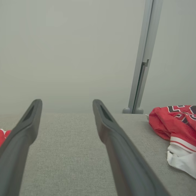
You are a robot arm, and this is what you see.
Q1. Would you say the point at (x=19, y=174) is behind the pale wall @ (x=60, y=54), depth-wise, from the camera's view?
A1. Nope.

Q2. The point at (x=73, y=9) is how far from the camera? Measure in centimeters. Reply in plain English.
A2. Close to 55 centimeters.

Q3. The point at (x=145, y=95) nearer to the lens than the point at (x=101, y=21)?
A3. Nope.

